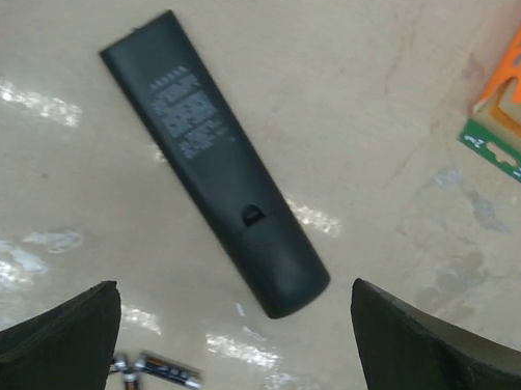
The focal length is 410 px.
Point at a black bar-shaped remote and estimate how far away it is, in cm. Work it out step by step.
Location: (155, 64)
Opposite edges: (135, 31), (300, 307)
Span in the image = sqrt((300 - 135)^2 + (307 - 31)^2) = 322 px
Physical span ≈ 17.7 cm
Depth = focal length * physical span / span in the image = 410 * 17.7 / 322 = 22.5 cm
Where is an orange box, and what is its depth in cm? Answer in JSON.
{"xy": [513, 129], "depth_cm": 24.8}
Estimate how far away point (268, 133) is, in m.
0.24
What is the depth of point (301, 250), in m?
0.24
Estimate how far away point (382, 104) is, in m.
0.25
